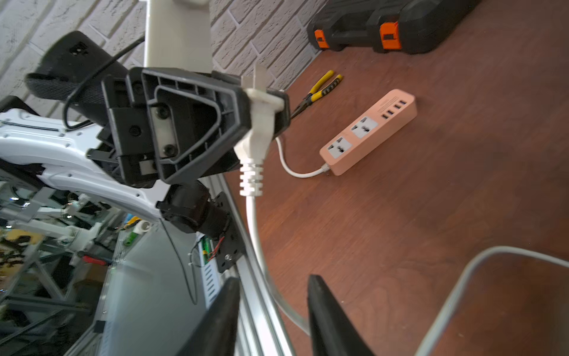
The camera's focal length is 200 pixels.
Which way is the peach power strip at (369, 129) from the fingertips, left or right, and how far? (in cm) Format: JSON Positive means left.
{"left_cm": -14.8}
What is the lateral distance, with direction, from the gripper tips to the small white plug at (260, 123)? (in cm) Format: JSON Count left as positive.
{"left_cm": 1.0}
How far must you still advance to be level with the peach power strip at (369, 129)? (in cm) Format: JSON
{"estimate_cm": 25.9}
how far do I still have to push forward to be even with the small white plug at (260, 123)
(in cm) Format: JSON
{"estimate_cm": 4.5}
